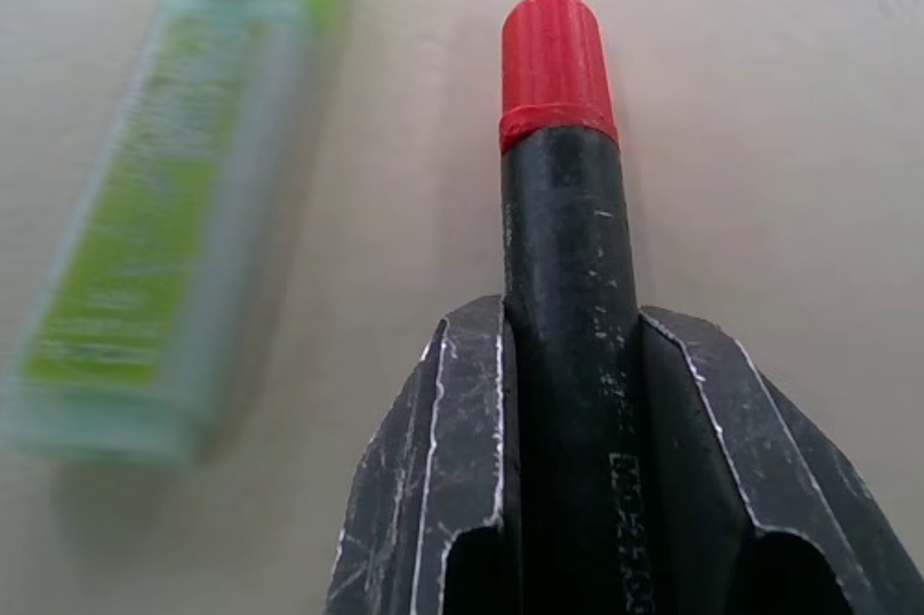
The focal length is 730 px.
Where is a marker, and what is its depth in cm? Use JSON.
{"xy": [119, 375], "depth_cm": 8.4}
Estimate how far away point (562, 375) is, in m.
0.083
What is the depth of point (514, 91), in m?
0.109
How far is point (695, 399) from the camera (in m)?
0.072
